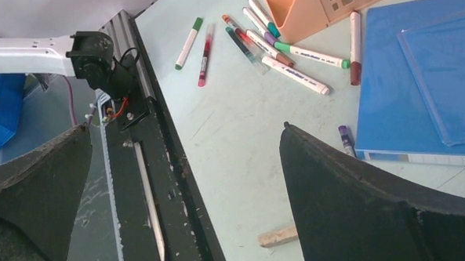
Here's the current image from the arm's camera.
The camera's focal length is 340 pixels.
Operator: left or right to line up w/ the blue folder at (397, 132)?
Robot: Right
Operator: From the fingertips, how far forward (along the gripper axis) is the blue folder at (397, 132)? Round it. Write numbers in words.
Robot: Eleven centimetres
